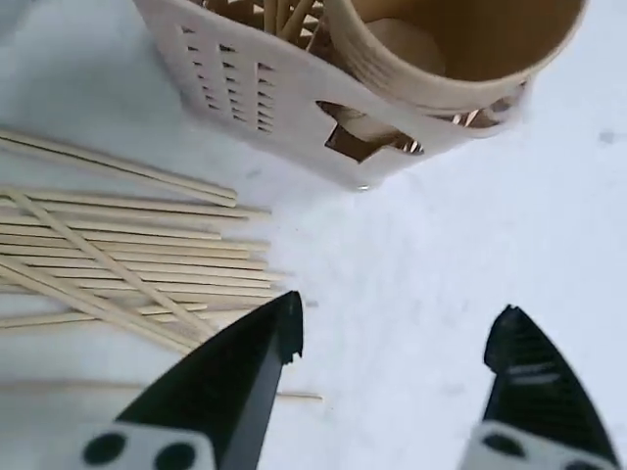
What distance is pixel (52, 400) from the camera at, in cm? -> 26.8 centimeters.
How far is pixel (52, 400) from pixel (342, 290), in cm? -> 19.0 centimeters.
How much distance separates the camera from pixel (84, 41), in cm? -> 26.9 centimeters.
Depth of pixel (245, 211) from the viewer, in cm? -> 28.6 centimeters.
